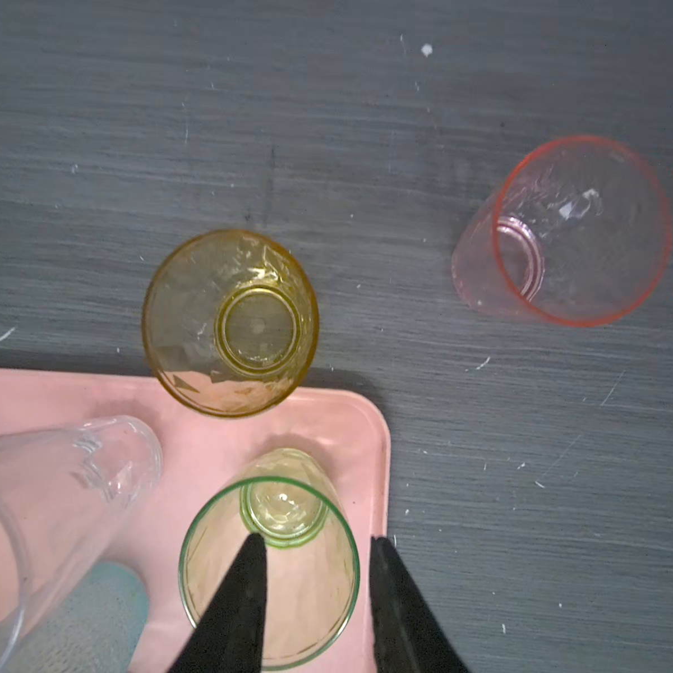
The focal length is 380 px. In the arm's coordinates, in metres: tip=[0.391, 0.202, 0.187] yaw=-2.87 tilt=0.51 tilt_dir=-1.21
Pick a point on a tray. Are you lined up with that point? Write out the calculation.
Tray: pixel (352, 431)
Spot straight below the gripper: (330, 425)
Error right in the picture ≈ 0.016 m
Error up in the picture ≈ -0.003 m
Picture right, in the arm's axes = (cos(yaw), sin(yaw)) = (cos(-2.87), sin(-2.87)) = (-0.963, -0.268)
Picture up, in the arm's axes = (-sin(yaw), cos(yaw)) = (0.268, -0.963)
Move = error right * picture right + error up * picture up = 0.016 * (-0.963, -0.268) + (-0.003) * (0.268, -0.963) = (-0.016, -0.001) m
Goal = tip + move = (0.391, 0.202) + (-0.016, -0.001) = (0.375, 0.201) m
Length of the move = sqrt((-0.016)^2 + (-0.001)^2) = 0.016 m
Lined up (within 0.02 m)? 0.016 < 0.02, so yes
